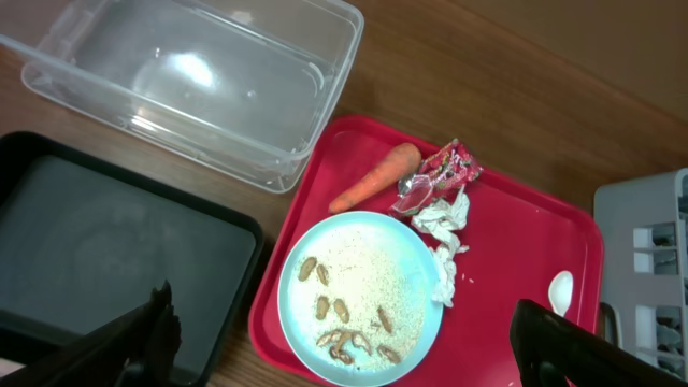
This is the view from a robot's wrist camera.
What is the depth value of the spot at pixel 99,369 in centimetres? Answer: 6.7 cm
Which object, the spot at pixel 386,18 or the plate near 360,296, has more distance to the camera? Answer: the spot at pixel 386,18
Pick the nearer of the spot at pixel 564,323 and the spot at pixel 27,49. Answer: the spot at pixel 564,323
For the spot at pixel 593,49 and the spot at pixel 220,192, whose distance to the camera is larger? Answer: the spot at pixel 593,49
